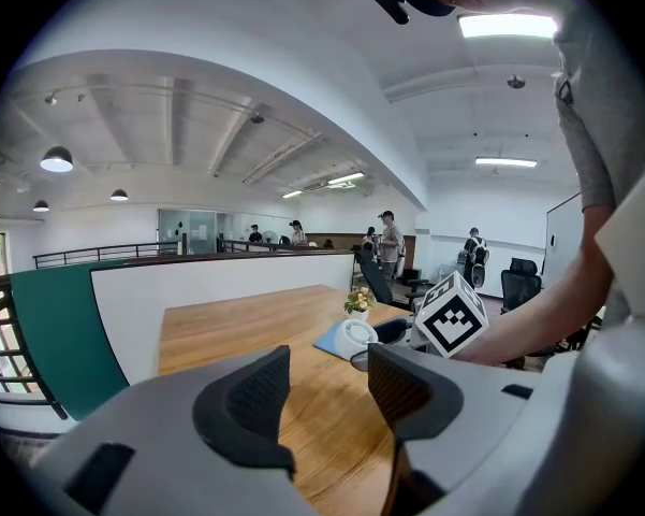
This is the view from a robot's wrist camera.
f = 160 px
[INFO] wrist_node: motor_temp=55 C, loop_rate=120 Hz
**Question:** How much depth separates point <465, 337> from the spot at <357, 335> in meters? Round it. Just the number.
**Answer:** 0.1

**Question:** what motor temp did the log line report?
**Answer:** The log reports a motor temp of 55 C.

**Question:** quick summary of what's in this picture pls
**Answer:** A gripper with dark jaws is over a table with a small potted plant and a white rounded object on something flat and blue, with a person's arm and a black-and-white marker cube on the right and several people in the background.

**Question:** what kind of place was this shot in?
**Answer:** It was shot in a large indoor room with white walls and ceiling lights, like an office or lab.

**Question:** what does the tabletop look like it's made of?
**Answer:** The tabletop looks like it's made of wood.

**Question:** What distance is point <254, 165> from the camera at in meters? Round it. Just the number.
**Answer:** 4.8

